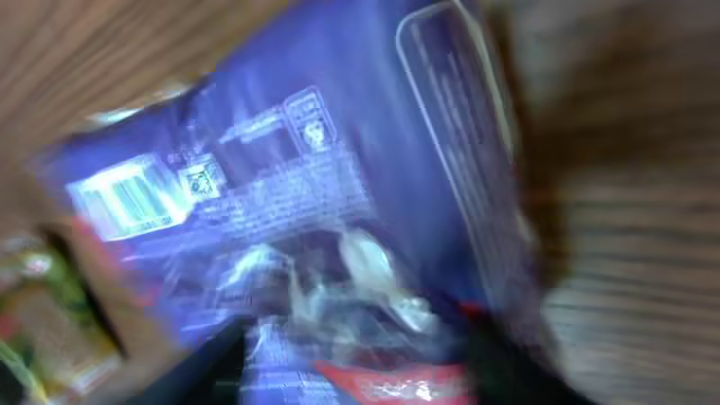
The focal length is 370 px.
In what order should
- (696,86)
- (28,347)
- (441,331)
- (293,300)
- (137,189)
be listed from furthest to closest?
(28,347)
(137,189)
(293,300)
(441,331)
(696,86)

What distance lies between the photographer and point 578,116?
10.1cm

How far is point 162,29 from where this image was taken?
0.494 feet

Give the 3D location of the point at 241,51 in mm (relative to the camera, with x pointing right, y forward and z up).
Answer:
(-43, 137, 56)

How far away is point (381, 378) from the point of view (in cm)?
13.9

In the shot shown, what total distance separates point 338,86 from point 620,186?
0.087 m

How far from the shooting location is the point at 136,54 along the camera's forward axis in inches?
6.40

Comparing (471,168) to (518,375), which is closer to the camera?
(518,375)

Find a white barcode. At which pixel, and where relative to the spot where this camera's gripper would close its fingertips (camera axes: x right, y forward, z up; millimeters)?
(128, 197), offset (-117, 91, 37)

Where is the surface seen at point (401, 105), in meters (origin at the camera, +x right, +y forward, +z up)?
(0.012, 0.102, 0.027)

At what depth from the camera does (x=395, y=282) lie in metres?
0.124

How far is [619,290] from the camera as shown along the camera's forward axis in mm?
115

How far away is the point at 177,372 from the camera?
0.064m

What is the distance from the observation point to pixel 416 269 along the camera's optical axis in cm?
11.9

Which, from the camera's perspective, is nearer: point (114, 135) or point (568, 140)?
point (568, 140)

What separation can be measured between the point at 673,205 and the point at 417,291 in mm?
76

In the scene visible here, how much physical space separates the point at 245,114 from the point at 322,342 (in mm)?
92

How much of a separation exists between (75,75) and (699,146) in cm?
25.7
